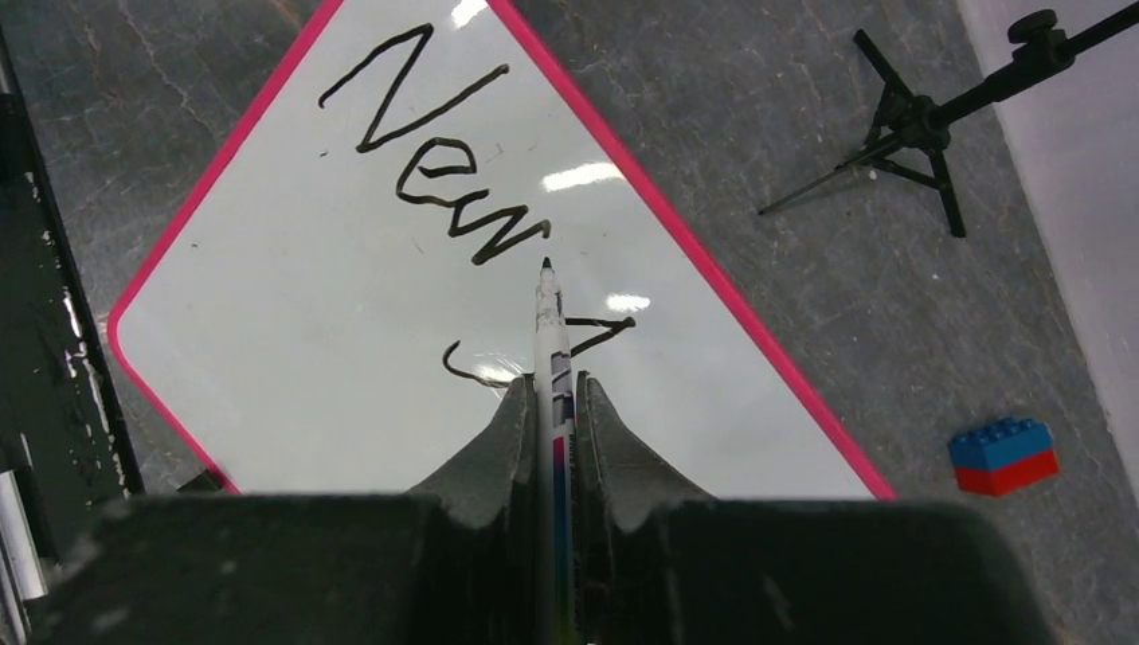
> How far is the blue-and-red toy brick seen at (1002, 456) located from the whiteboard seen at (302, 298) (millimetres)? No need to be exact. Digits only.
491
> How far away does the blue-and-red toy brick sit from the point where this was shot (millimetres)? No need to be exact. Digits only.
433
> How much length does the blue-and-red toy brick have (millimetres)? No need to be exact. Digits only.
73
